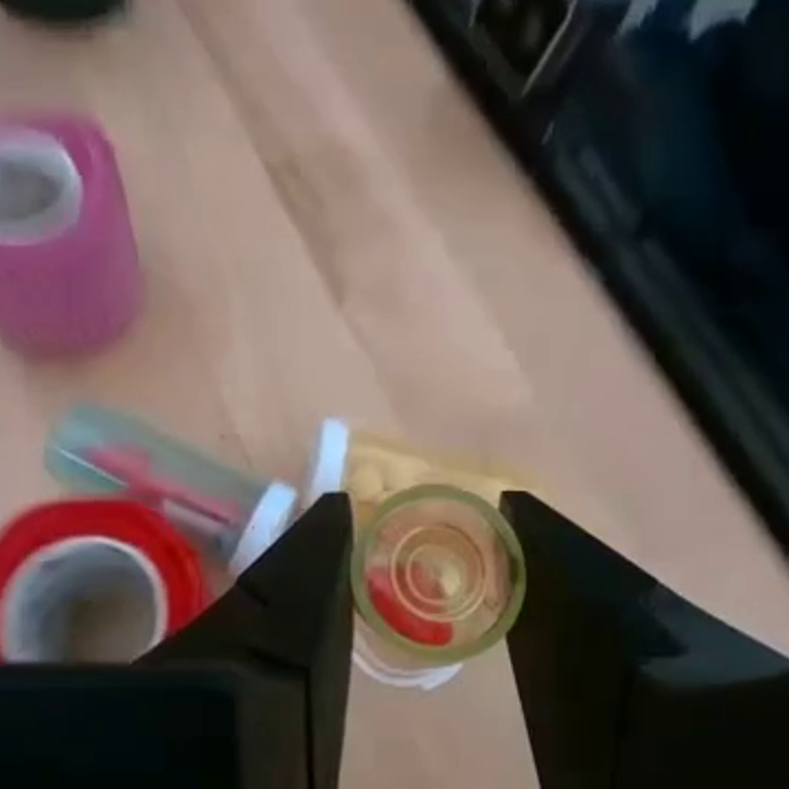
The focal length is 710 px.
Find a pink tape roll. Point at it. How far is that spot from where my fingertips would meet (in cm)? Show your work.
Where the fingertips would meet: at (411, 526), depth ≈ 11.0 cm
Pink tape roll: at (36, 235), depth ≈ 17.4 cm
Forward = object depth - fingertip depth = 17.4 - 11.0 = 6.4 cm
Right of the fingertips ≈ -8.6 cm
Down from the fingertips ≈ -6.0 cm
Straight-line distance = √(forward² + right² + down²) = √(6.4² + (-8.6)² + (-6.0)²) = 12.3 cm
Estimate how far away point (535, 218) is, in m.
0.28
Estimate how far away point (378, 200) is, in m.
0.27
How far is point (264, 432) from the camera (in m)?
0.22
